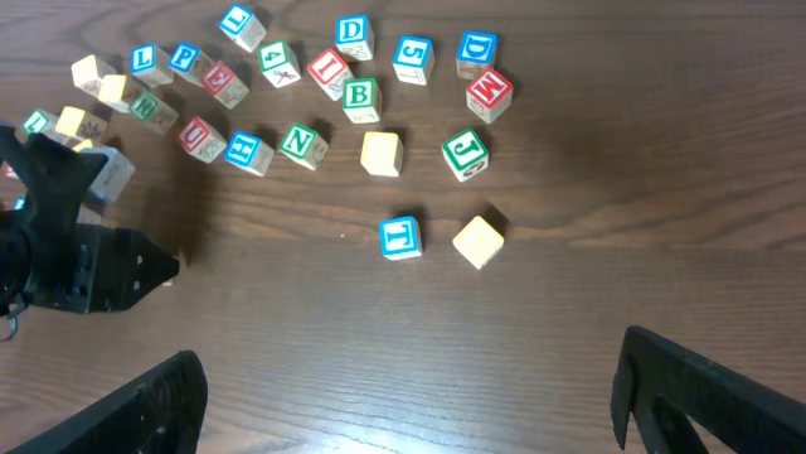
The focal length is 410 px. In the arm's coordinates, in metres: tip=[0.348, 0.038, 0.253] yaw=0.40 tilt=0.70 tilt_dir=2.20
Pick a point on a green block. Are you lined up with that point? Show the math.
Green block: pixel (359, 87)
Spot straight below the gripper: (459, 344)
Gap right in the picture ~ -0.081 m
Gap up in the picture ~ 0.227 m
Picture right, in the arm's axes = (cos(yaw), sin(yaw)) = (cos(0.40), sin(0.40)) = (0.921, 0.389)
Picture up, in the arm's axes = (-sin(yaw), cos(yaw)) = (-0.389, 0.921)
Move = gap right * picture right + gap up * picture up = -0.081 * (0.921, 0.389) + 0.227 * (-0.389, 0.921) = (-0.163, 0.178) m
New position = tip + move = (0.348, 0.038) + (-0.163, 0.178) = (0.185, 0.216) m
Length of the move = sqrt((-0.163)**2 + 0.178**2) = 0.241 m
Lined up (within 0.02 m)? 0.241 >= 0.02, so no
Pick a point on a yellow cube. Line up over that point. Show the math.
Yellow cube: pixel (382, 153)
Spot straight below the gripper: (459, 344)
Gap right in the picture ~ -0.060 m
Gap up in the picture ~ 0.161 m
Picture right, in the arm's axes = (cos(yaw), sin(yaw)) = (cos(0.40), sin(0.40)) = (0.921, 0.389)
Picture up, in the arm's axes = (-sin(yaw), cos(yaw)) = (-0.389, 0.921)
Move = gap right * picture right + gap up * picture up = -0.060 * (0.921, 0.389) + 0.161 * (-0.389, 0.921) = (-0.118, 0.125) m
New position = tip + move = (0.348, 0.038) + (-0.118, 0.125) = (0.230, 0.163) m
Length of the move = sqrt((-0.118)**2 + 0.125**2) = 0.172 m
Already lined up (within 0.02 m)? 0.172 >= 0.02, so no
